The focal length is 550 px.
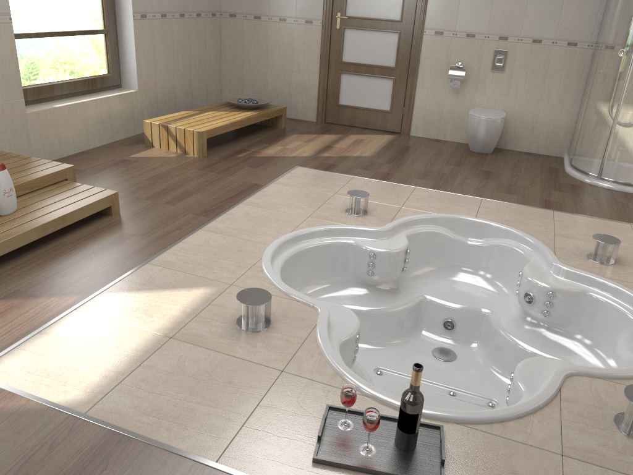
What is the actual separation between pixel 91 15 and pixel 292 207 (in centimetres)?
258

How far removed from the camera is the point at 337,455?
171 centimetres

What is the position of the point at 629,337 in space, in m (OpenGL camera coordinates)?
(1.57, -0.50, -2.75)

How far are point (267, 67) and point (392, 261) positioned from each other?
3641mm

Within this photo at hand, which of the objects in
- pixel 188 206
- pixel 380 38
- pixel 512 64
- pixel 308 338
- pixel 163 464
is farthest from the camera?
pixel 380 38

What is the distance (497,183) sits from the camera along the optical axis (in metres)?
4.45

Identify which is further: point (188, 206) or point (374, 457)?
point (188, 206)

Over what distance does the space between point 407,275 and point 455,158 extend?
189 centimetres

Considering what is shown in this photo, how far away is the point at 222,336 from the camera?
227 centimetres

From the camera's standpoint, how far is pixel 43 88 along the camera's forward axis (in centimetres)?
427

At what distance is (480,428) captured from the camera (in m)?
1.87

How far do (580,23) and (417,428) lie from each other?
14.9ft

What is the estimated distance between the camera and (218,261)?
2.89m

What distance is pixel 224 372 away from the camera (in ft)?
6.76

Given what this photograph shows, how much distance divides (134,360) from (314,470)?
2.77 feet

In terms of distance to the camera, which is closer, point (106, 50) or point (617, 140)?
point (617, 140)

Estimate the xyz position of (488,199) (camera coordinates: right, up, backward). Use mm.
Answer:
(1277, 282, -4065)

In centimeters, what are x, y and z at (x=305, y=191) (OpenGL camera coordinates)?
(-8, 34, -399)

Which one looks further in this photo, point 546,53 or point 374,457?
point 546,53

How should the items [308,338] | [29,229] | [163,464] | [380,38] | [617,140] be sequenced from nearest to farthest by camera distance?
[163,464] < [308,338] < [29,229] < [617,140] < [380,38]

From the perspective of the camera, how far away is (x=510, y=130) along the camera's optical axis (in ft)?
17.9

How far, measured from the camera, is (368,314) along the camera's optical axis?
3312 mm

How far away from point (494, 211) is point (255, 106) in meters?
2.70
